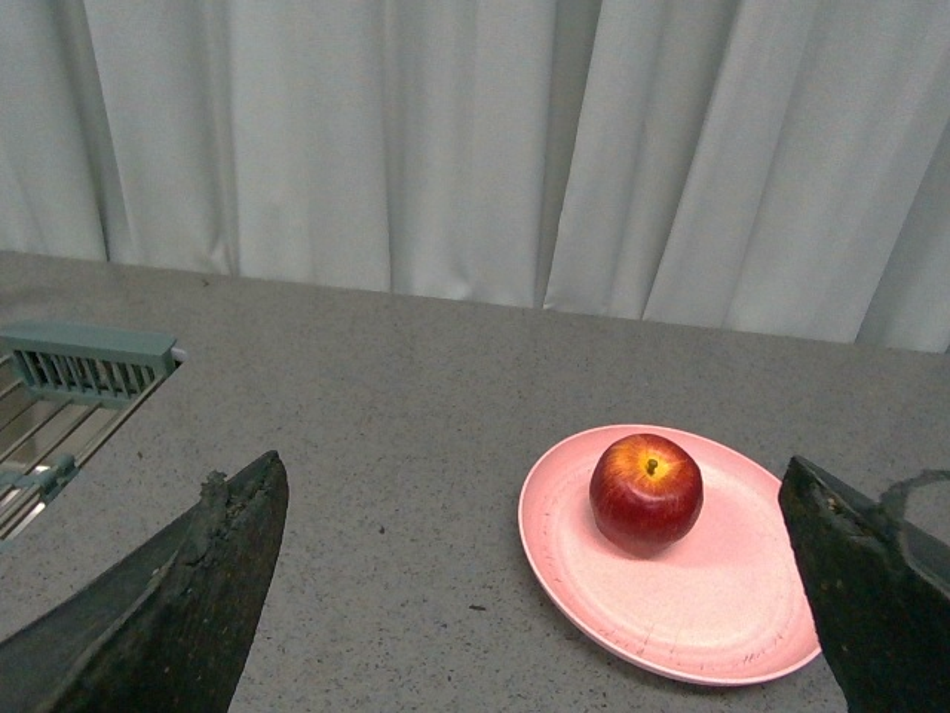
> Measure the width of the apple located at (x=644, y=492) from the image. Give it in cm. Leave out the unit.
7.7
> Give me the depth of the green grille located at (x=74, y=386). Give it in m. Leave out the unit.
0.653
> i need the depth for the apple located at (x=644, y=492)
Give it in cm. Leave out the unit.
40.2
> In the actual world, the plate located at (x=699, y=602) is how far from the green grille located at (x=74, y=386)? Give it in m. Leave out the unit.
0.663
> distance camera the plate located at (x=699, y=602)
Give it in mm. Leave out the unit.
405
